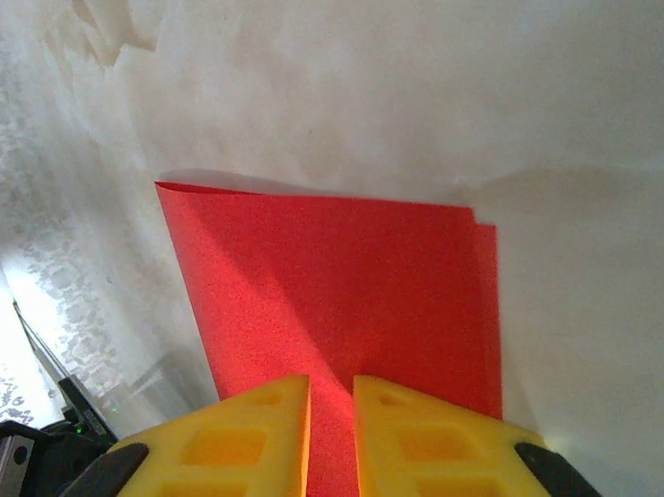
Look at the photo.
- Check whether the red paper sheet seen at column 330, row 288 sits less than 0.01 m away from the jaw tips.
- no
